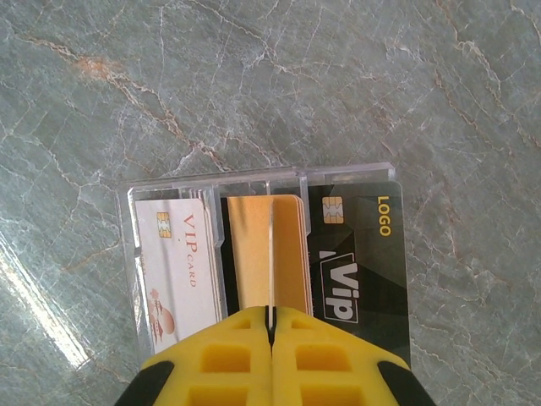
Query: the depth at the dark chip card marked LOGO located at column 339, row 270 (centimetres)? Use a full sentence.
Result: The distance from the camera to the dark chip card marked LOGO located at column 339, row 270 is 13.5 centimeters.
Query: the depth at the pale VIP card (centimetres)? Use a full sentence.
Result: The distance from the camera to the pale VIP card is 14.4 centimeters.
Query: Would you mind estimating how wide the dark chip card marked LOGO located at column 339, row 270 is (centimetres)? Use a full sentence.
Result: The span of the dark chip card marked LOGO located at column 339, row 270 from edge to edge is 1.5 centimeters.
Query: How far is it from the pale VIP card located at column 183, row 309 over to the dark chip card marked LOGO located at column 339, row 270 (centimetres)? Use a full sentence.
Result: The dark chip card marked LOGO located at column 339, row 270 lies at a distance from the pale VIP card located at column 183, row 309 of about 7.0 centimeters.
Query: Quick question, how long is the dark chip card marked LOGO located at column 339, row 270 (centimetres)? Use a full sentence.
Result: Measured along its longest side, the dark chip card marked LOGO located at column 339, row 270 is about 2.8 centimeters.
